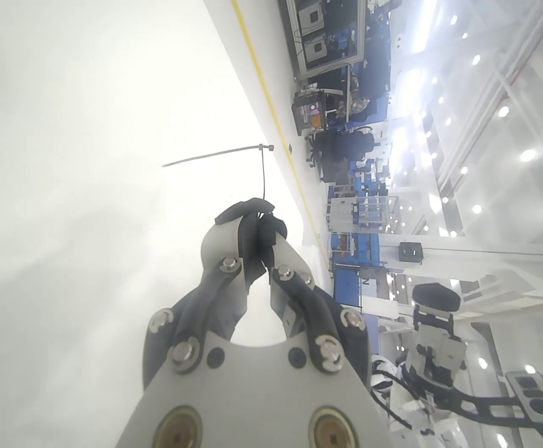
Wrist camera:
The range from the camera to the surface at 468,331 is 563.9 centimeters.
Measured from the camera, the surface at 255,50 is 175.8 centimeters away.
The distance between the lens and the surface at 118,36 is 16.1 centimeters.
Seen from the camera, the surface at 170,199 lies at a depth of 20.7 centimeters.
